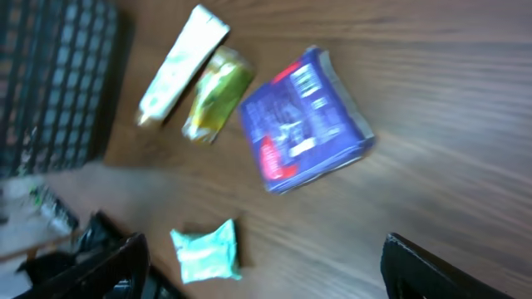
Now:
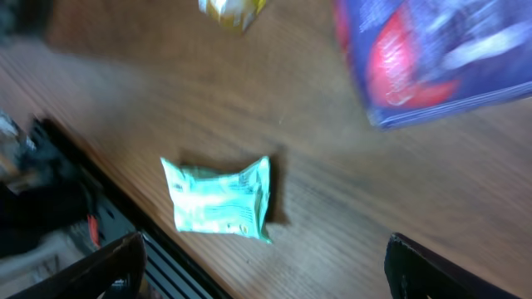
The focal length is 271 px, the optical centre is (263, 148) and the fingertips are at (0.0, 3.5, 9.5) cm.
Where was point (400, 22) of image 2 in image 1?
[267, 137]
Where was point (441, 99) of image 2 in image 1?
[293, 173]
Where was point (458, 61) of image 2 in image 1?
[294, 154]
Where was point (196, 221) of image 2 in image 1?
[194, 272]
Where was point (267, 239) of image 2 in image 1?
[237, 276]
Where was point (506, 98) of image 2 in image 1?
[320, 169]
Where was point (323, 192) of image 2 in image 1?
[270, 238]
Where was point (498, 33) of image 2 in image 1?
[304, 140]
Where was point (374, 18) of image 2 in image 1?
[257, 136]
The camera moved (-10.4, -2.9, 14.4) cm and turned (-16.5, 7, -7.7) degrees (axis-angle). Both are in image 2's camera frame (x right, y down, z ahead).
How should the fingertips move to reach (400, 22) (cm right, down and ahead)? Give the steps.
Match in image 1: (267, 137)
Lens distortion: small
Without the rotation = (267, 137) rotated by (16.5, -7, 7.7) degrees = (240, 54)
Parallax in x = 240 − 400 = -160 px
Pixels from centre = 240 − 263 = -23 px
Depth = (focal length × move right − pixels from centre × move ahead) / parallax = (271 × (-10.4) − (-23) × 14.4) / (-160) = (-2818.4 − (-331.2)) / (-160) = -2487.2 / (-160) = 15.5 cm
Right of the camera = (x − centre x) × depth / focal length = (400 − 263) × 15.5 / 271 = 7.8 cm
Down from the camera = (y − centre y) × depth / focal length = (22 − 148) × 15.5 / 271 = -7.2 cm
From the fingertips = (right, down, depth) − fingertips = (7.8, -7.2, 15.5) − (0.0, 3.5, 9.5) = (7.8, -10.7, 6.0) cm
Would the fingertips close on that exact spot? no
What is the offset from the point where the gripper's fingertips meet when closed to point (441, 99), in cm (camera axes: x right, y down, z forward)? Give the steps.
Match in image 1: (293, 173)
Lens distortion: small
Without the rotation = (293, 173) rotated by (16.5, -7, 7.7) degrees = (261, 96)
Parallax in x = 261 − 441 = -180 px
Pixels from centre = 261 − 263 = -2 px
Depth = (focal length × move right − pixels from centre × move ahead) / parallax = (271 × (-10.4) − (-2) × 14.4) / (-180) = (-2818.4 − (-28.8)) / (-180) = -2789.6 / (-180) = 15.5 cm
Right of the camera = (x − centre x) × depth / focal length = (441 − 263) × 15.5 / 271 = 10.2 cm
Down from the camera = (y − centre y) × depth / focal length = (99 − 148) × 15.5 / 271 = -2.8 cm
From the fingertips = (right, down, depth) − fingertips = (10.2, -2.8, 15.5) − (0.0, 3.5, 9.5) = (10.2, -6.3, 6.0) cm
Would the fingertips close on that exact spot? no
